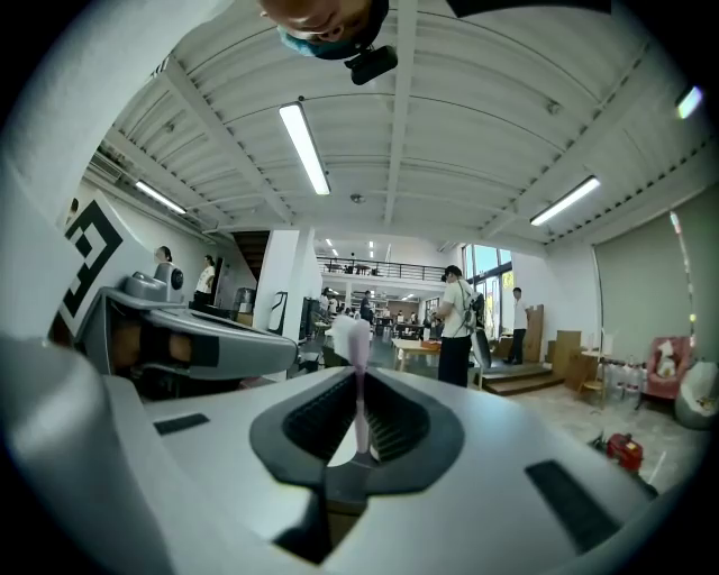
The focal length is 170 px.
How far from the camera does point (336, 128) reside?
1138 mm

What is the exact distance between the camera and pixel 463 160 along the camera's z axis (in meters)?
1.310

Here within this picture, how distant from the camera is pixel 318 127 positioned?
3.669ft

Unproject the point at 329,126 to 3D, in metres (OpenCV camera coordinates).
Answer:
(-0.266, -1.330, 1.116)

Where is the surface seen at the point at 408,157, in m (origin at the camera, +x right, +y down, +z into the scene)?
(0.456, -1.214, 1.388)

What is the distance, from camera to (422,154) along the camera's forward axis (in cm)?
133.2

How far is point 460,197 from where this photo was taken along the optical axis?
178.1 centimetres

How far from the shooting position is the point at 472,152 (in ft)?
3.946

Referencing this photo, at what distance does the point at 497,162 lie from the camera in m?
1.226

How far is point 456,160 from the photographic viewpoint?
132.5cm

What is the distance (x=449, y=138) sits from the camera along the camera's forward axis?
3.710 feet

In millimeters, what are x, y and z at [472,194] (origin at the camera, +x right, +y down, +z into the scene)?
(1359, -1082, 1715)
